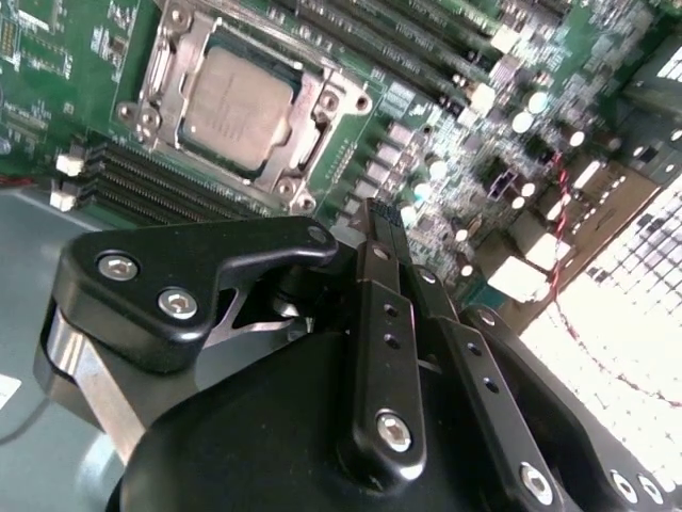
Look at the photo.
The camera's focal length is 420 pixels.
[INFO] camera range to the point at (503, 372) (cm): 10.7
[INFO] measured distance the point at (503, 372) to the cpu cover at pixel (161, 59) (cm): 17.7
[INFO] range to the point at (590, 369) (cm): 15.9
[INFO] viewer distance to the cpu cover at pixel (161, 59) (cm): 17.7
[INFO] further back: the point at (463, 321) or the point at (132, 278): point at (463, 321)
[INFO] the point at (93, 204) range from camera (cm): 21.6
